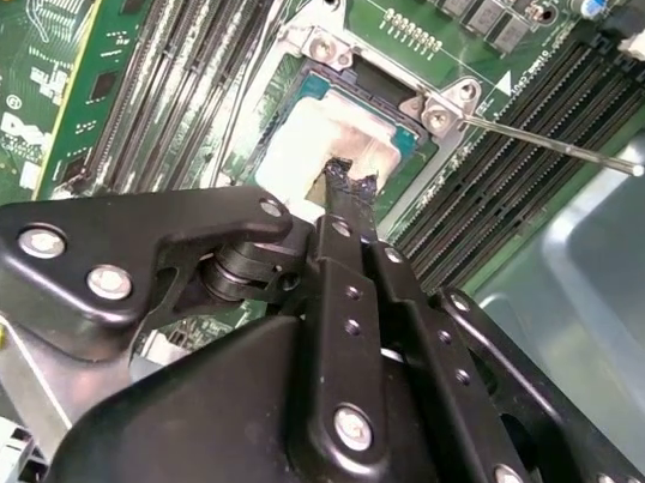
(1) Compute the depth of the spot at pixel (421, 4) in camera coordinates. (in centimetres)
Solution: 15
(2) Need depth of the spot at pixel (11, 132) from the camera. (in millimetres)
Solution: 173
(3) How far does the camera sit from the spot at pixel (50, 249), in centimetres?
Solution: 7
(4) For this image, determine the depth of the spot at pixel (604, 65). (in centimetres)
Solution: 16
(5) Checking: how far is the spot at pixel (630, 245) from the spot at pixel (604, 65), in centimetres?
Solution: 6
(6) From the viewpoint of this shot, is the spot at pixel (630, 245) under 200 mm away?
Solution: yes
